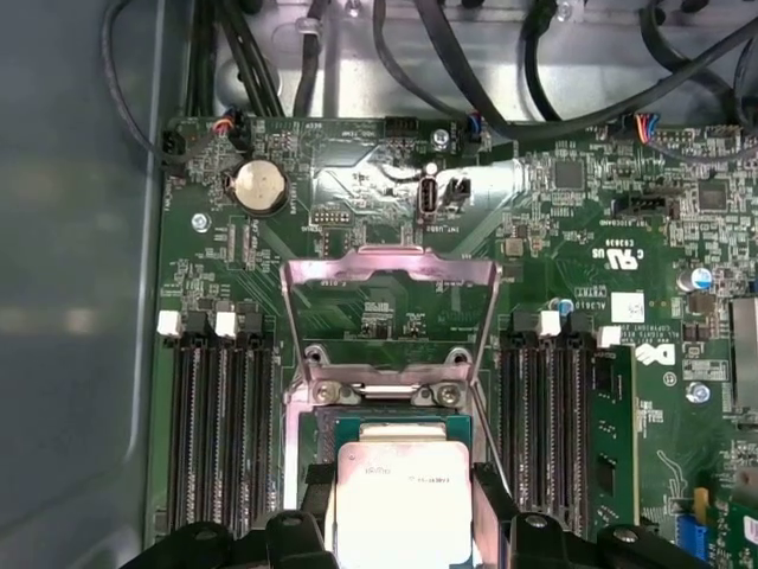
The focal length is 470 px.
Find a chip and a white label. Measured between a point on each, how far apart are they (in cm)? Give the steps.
Chip: at (712, 190), depth ~ 18.7 cm
White label: at (628, 305), depth ~ 18.3 cm
Difference in the image plane ~ 5.9 cm
Depth difference = 18.7 - 18.3 = 0.4 cm
Total distance = sqrt(difference in the image plane**2 + depth difference**2) = sqrt(5.9**2 + 0.4**2) = 5.9 cm
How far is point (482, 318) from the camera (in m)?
0.182
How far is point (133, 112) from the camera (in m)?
0.169
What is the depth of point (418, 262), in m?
0.127
